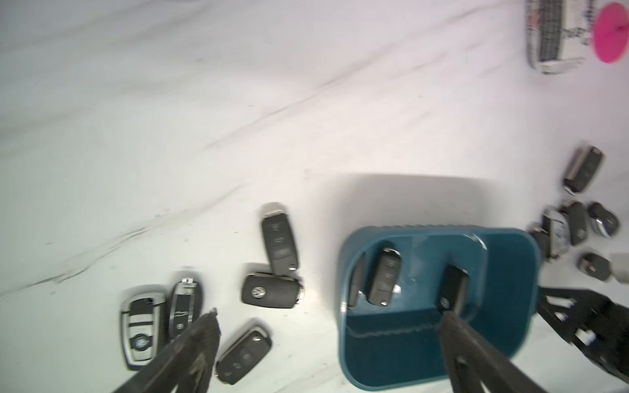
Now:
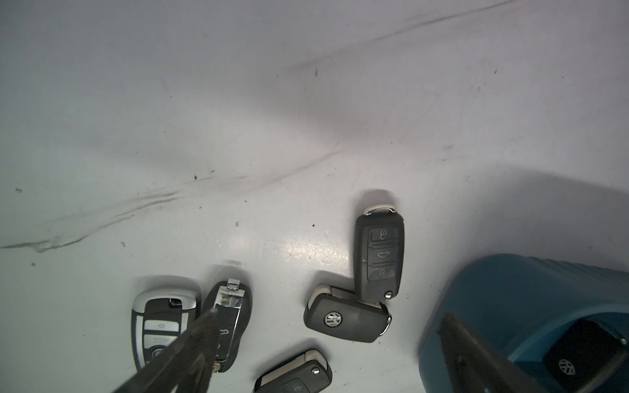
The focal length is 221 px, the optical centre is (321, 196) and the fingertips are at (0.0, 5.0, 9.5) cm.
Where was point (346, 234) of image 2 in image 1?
[257, 234]
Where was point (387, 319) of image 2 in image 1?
[298, 287]
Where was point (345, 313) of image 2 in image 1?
[266, 286]
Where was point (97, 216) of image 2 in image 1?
[95, 251]
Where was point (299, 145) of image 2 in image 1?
[216, 185]
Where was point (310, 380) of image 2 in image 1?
[254, 347]
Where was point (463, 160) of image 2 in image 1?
[319, 176]
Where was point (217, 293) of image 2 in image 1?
[176, 287]
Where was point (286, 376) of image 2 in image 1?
[236, 348]
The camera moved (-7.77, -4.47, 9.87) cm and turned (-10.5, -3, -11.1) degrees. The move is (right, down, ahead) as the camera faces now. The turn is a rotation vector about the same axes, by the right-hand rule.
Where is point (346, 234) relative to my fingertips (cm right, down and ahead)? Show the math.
Match in image 1: (257, 234)
Lens distortion: small
Corrected for the turn = (257, 234) rotated by (10.5, 3, 11.1) degrees = (268, 182)
Shift in x = 268 - 346 = -78 px
Pixels from centre = 268 - 321 = -53 px
Depth = (focal length * move right - pixels from centre * move ahead) / shift = (221 * (-7.77) - (-53) * 9.87) / (-78) = (-1717.17 - (-523.11)) / (-78) = -1194.06 / (-78) = 15.3 cm
Right of the camera ~ 1.7 cm
Down from the camera ~ 2.5 cm
From the fingertips = (right, down, depth) - fingertips = (1.7, 2.5, 15.3) - (0.0, 5.0, 9.5) = (1.7, -2.5, 5.8) cm
Would closing now pinch that exact spot? no
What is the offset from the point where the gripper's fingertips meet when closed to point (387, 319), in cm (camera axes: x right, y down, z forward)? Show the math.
Match in image 1: (298, 287)
Lens distortion: small
Corrected for the turn = (298, 287) rotated by (10.5, 3, 11.1) degrees = (298, 238)
Shift in x = 298 - 387 = -89 px
Pixels from centre = 298 - 321 = -23 px
Depth = (focal length * move right - pixels from centre * move ahead) / shift = (221 * (-7.77) - (-23) * 9.87) / (-89) = (-1717.17 - (-227.01)) / (-89) = -1490.16 / (-89) = 16.7 cm
Right of the camera ~ 4.9 cm
Down from the camera ~ 8.7 cm
From the fingertips = (right, down, depth) - fingertips = (4.9, 8.7, 16.7) - (0.0, 5.0, 9.5) = (4.9, 3.7, 7.2) cm
Would closing now pinch that exact spot? no
